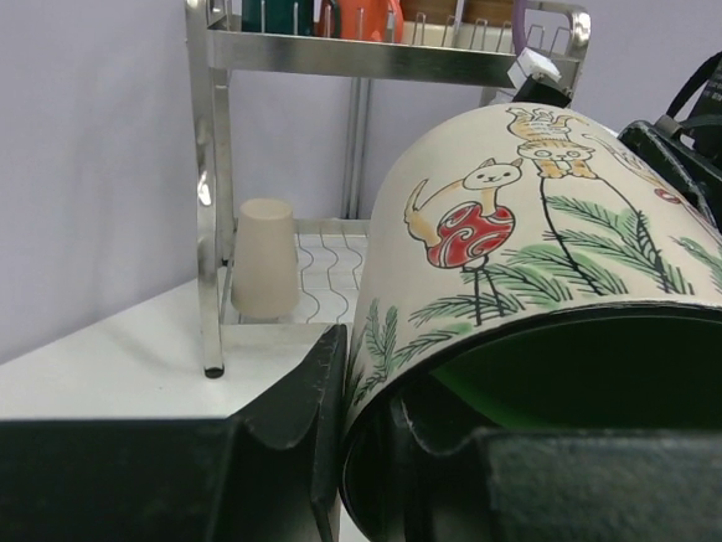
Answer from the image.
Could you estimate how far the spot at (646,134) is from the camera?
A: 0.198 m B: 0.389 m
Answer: A
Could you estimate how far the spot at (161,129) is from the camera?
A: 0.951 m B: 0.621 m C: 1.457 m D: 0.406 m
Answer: B
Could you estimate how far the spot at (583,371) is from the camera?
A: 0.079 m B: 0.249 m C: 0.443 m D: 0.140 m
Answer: D
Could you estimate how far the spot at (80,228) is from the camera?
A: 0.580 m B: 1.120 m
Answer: A
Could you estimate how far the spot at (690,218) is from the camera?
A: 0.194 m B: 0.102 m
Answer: B
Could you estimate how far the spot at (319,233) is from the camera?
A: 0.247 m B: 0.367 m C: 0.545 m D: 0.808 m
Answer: D
